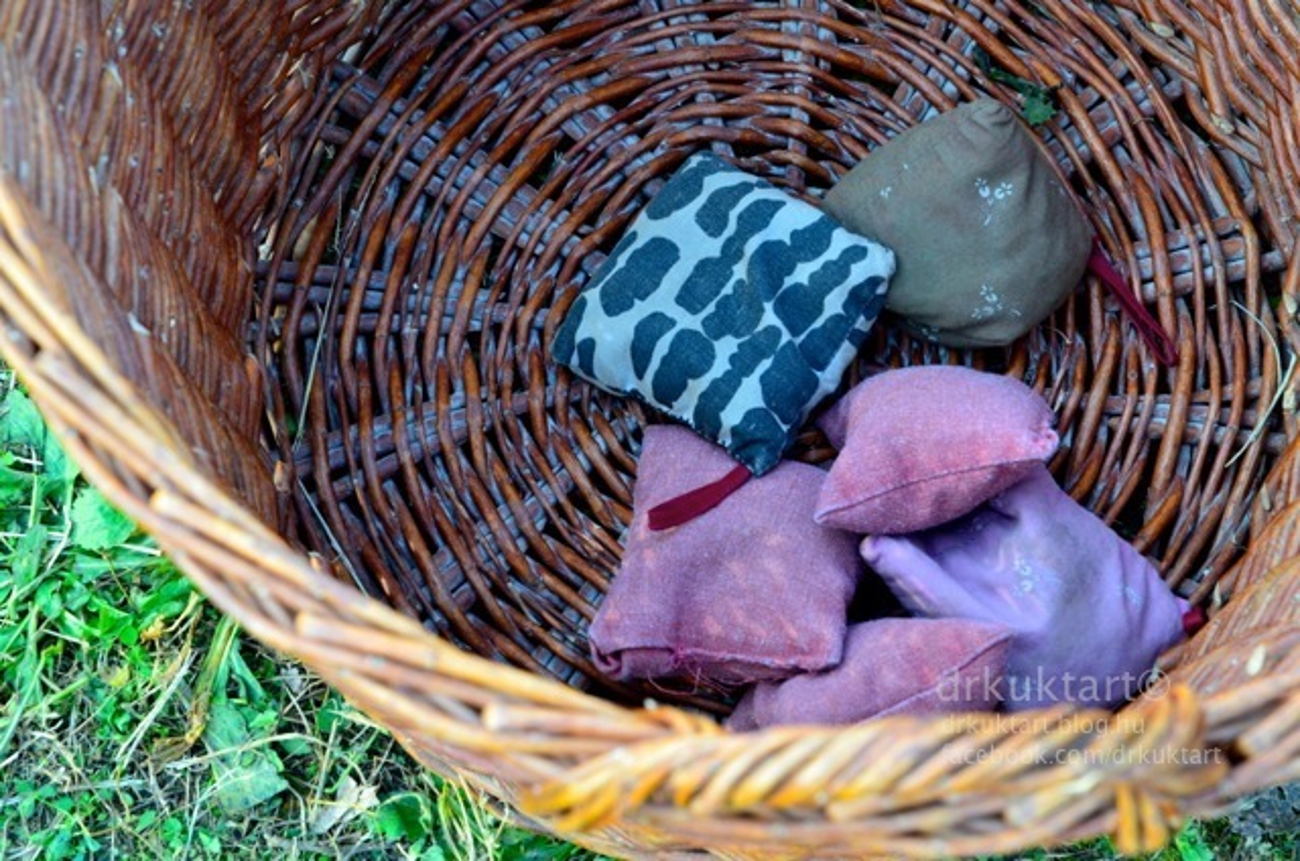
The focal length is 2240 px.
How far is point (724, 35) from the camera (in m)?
0.953
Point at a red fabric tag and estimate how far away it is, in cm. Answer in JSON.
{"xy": [1132, 307], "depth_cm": 89.6}
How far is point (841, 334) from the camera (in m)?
0.883
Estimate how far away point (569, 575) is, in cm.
90.4
